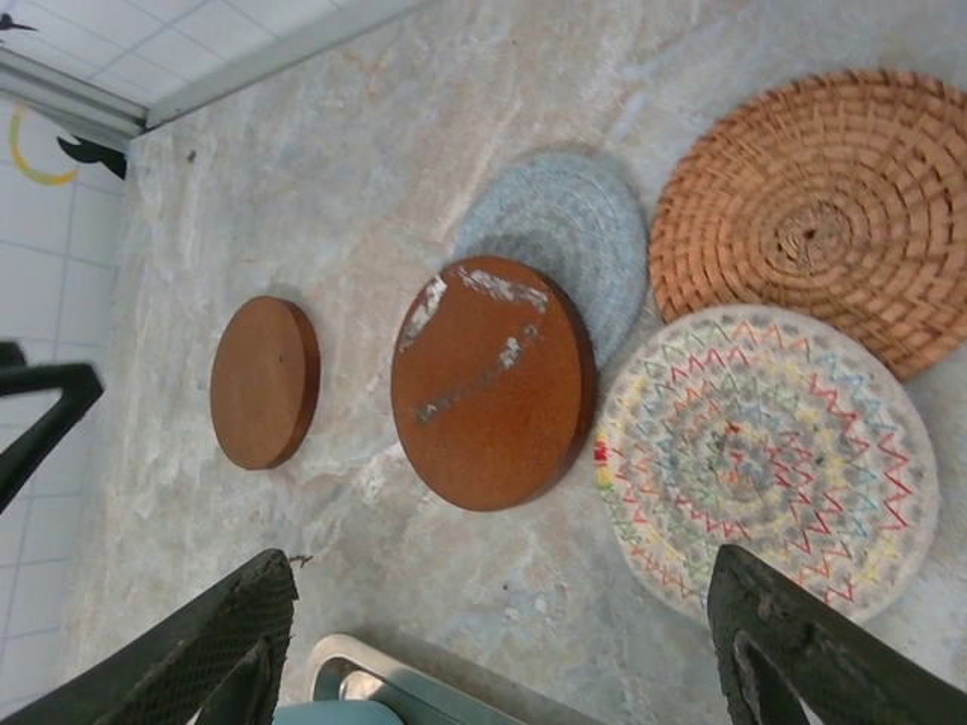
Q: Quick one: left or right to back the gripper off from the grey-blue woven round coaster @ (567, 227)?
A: left
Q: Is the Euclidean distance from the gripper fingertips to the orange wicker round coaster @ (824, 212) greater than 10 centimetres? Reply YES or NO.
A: YES
